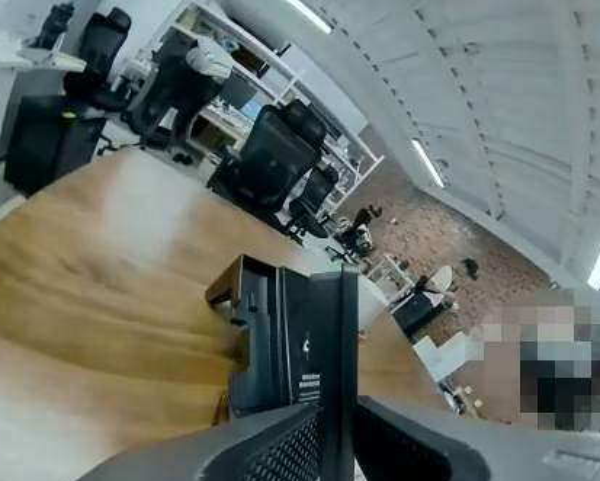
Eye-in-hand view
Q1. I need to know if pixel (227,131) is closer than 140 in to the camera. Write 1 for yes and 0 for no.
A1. 1

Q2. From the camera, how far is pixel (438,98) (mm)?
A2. 2324 mm

